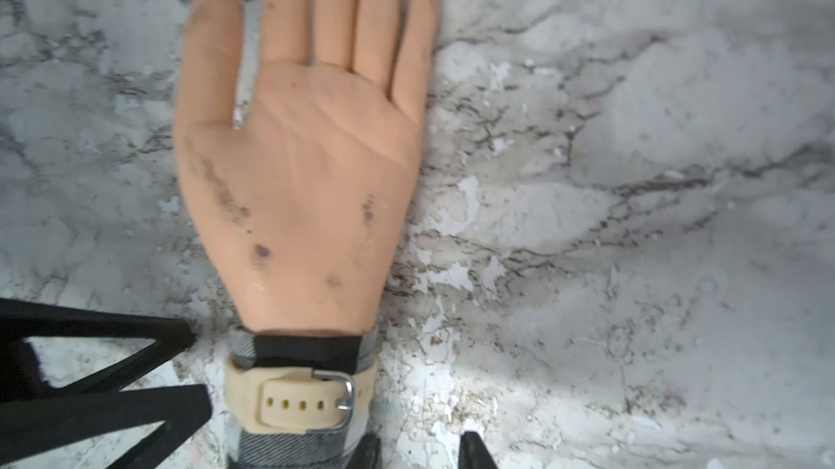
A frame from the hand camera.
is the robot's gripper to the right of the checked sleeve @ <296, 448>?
Yes.
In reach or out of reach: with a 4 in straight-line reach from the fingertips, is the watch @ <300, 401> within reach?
Yes.
